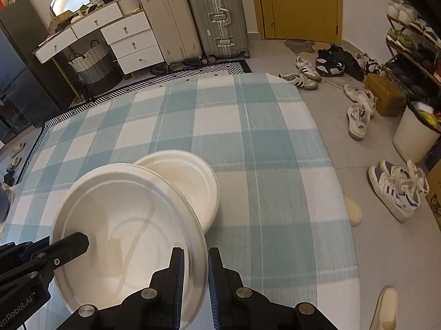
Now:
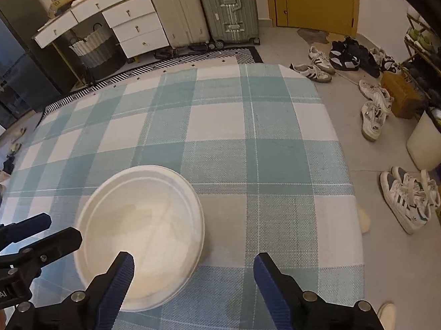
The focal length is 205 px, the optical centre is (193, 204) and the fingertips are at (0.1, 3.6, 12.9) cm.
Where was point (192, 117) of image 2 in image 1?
[196, 117]
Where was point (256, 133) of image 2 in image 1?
[250, 126]
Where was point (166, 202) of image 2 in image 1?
[185, 183]
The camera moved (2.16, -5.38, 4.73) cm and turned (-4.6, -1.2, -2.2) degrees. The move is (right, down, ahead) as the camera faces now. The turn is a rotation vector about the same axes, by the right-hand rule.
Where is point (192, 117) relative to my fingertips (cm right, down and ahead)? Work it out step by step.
In image 1: (196, 117)
Lens distortion: small
Without the rotation = (196, 117) rotated by (4.6, 1.2, 2.2) degrees = (204, 97)
Shift in y = 97 - 117 = -20 px
Pixels from centre = 97 - 204 = -107 px
Depth = (focal length × move down - pixels from centre × move ahead) / shift = (205 × (-5.38) - (-107) × 4.73) / (-20) = (-1102.9 - (-506.11)) / (-20) = -596.79 / (-20) = 29.8 cm
Right of the camera ≈ -0.2 cm
Down from the camera ≈ -13.5 cm
Offset = (right, down, depth) - fingertips = (-0.2, -13.5, 29.8) - (0.1, 3.6, 12.9) = (-0.3, -17.1, 16.9) cm
Would the fingertips close on that exact spot? no
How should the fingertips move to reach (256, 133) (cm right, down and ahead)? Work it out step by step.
In image 1: (250, 126)
Lens distortion: small
Without the rotation = (250, 126) rotated by (4.6, 1.2, 2.2) degrees = (260, 108)
Shift in y = 108 - 133 = -25 px
Pixels from centre = 108 - 204 = -96 px
Depth = (focal length × move down - pixels from centre × move ahead) / shift = (205 × (-5.38) - (-96) × 4.73) / (-25) = (-1102.9 - (-454.08)) / (-25) = -648.82 / (-25) = 26.0 cm
Right of the camera ≈ 8.7 cm
Down from the camera ≈ -9.8 cm
Offset = (right, down, depth) - fingertips = (8.7, -9.8, 26.0) - (0.1, 3.6, 12.9) = (8.6, -13.4, 13.1) cm
Would the fingertips close on that exact spot? no
